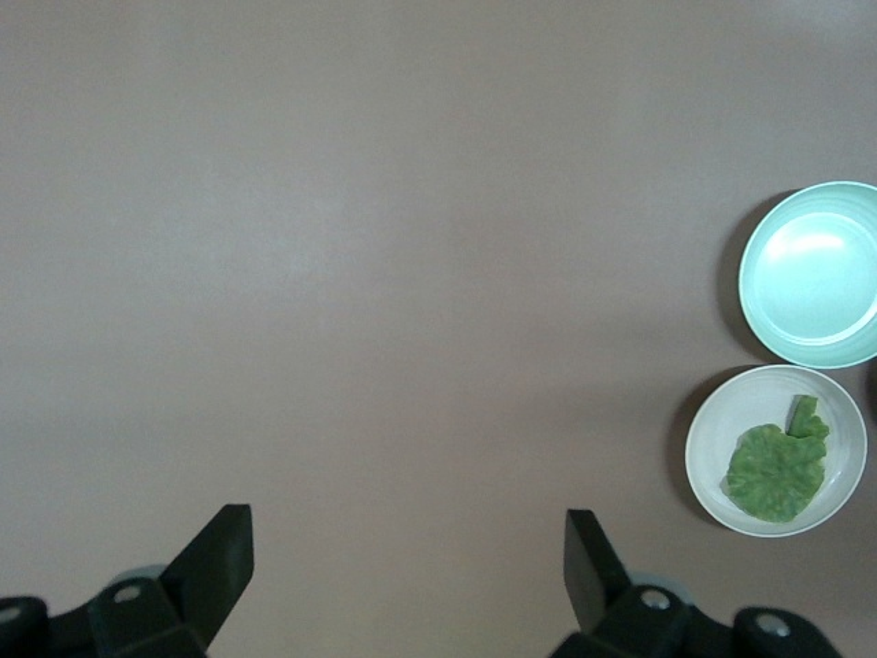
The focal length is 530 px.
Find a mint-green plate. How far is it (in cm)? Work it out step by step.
Location: (809, 267)
Endpoints: (807, 188), (807, 365)
Size in pixels = 365 − 188 = 177 px
Physical size ≈ 18.9 cm
Distance from the camera = focal length × physical size / size in pixels = 530 × 18.9 / 177 = 56.6 cm
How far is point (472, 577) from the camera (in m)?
0.632
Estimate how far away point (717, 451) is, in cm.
60.3
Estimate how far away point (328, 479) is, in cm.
62.2
